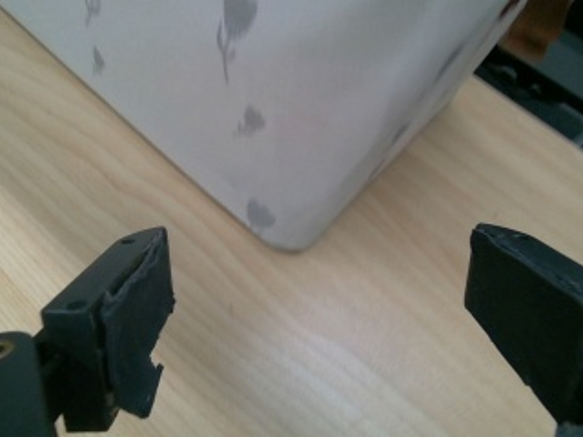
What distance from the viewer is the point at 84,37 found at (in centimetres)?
22.3

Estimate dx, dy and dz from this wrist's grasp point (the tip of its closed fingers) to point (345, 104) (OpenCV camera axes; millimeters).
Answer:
(13, -50, 38)

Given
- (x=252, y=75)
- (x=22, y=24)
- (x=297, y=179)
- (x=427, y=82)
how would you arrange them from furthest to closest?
1. (x=22, y=24)
2. (x=297, y=179)
3. (x=252, y=75)
4. (x=427, y=82)

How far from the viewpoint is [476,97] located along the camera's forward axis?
0.39 m

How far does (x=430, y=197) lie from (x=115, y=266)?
10.37 inches

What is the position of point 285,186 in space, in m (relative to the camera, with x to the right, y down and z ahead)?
(-0.003, -0.016, 0.194)

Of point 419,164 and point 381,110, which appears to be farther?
point 419,164

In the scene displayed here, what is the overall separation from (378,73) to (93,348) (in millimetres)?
120

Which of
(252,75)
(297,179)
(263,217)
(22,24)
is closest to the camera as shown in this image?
(252,75)

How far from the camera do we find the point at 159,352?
0.19m

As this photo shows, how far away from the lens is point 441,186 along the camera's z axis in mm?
307

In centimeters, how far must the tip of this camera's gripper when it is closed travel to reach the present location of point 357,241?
14.8

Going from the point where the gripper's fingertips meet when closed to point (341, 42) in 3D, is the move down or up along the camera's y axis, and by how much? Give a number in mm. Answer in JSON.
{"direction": "up", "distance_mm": 66}

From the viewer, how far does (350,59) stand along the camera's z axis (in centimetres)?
13.6

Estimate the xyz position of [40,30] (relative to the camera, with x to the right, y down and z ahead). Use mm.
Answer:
(-161, -121, 251)

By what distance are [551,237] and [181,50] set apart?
11.84 inches

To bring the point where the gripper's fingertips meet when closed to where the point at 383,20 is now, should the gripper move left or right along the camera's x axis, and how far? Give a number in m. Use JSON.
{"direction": "right", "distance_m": 0.021}

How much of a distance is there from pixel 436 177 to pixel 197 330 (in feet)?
0.71

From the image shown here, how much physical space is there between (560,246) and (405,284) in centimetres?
15.2

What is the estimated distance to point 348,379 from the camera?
20.7cm

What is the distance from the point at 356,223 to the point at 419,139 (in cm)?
11.7

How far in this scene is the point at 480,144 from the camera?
0.35 metres

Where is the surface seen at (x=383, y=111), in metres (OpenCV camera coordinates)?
(0.035, -0.040, 0.149)

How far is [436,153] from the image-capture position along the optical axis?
0.33m

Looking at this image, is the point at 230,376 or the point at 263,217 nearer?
the point at 230,376

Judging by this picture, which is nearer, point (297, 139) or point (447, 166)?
point (297, 139)

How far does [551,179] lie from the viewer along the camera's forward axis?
0.35 metres
